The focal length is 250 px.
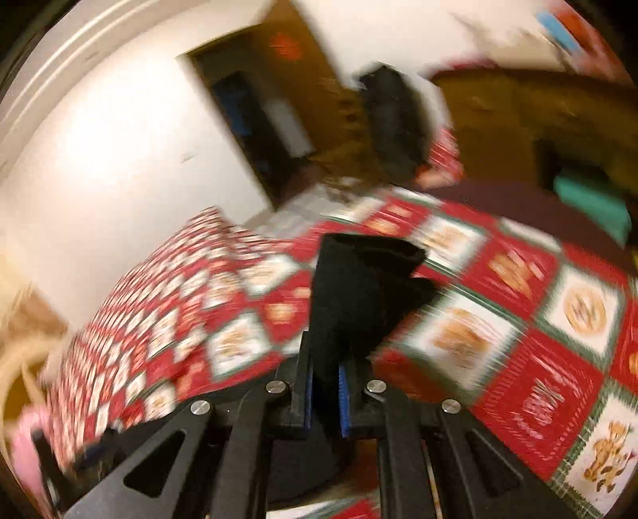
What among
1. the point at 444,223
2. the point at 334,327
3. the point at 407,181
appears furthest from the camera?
the point at 407,181

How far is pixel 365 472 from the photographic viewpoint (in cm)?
14.5

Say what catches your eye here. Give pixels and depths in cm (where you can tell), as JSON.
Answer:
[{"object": "pants", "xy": [359, 286]}, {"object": "quilt", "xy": [518, 319], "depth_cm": 16.5}]

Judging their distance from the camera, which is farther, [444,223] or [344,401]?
[444,223]

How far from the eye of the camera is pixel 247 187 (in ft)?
7.547

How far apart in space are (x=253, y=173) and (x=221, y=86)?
201.1 centimetres

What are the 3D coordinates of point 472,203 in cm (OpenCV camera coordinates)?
(22.0, -10.3, 29.8)

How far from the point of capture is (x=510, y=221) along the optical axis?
0.241m

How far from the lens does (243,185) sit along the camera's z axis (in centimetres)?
227.7

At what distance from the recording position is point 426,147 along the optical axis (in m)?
1.382

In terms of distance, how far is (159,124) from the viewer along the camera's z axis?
5.219 feet

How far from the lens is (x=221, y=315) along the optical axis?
37.1cm

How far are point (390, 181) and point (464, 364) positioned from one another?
1841 mm

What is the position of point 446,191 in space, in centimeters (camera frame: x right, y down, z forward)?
(20.2, -13.4, 34.4)

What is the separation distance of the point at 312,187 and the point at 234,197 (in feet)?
2.910

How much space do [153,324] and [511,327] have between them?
72.0 centimetres

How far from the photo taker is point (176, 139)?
1.749 m

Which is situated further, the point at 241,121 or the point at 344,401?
the point at 241,121
